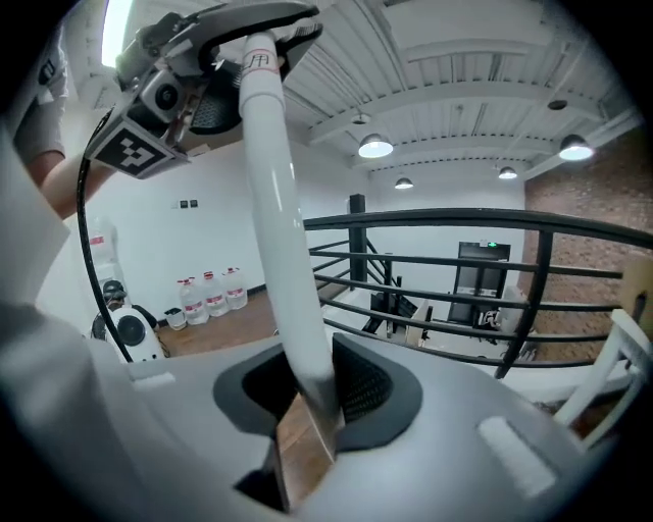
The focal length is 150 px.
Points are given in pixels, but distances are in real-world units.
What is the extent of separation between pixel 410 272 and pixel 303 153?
5.12m

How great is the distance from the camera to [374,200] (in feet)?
18.05

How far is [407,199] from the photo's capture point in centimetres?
479.0

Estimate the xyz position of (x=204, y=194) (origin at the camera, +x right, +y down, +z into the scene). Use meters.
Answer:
(-1.468, -0.765, 1.569)

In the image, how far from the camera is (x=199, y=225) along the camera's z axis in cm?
157.2

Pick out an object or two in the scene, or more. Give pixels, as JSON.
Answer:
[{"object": "white handle", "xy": [274, 203]}]

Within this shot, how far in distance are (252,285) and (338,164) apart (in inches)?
136.88

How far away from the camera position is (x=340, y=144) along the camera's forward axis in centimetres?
331.9

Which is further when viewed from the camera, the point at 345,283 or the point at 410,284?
the point at 410,284

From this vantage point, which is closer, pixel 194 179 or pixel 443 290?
pixel 194 179

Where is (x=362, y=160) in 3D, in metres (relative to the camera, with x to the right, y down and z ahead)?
(1.120, -2.672, 3.861)

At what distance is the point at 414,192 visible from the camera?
180.76 inches

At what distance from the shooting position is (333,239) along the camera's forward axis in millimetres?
3718

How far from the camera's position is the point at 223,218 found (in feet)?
5.92

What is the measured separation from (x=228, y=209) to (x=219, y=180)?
0.40 meters

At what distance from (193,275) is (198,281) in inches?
5.85

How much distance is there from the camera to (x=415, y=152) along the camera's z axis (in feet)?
9.88

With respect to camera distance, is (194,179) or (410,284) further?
(410,284)
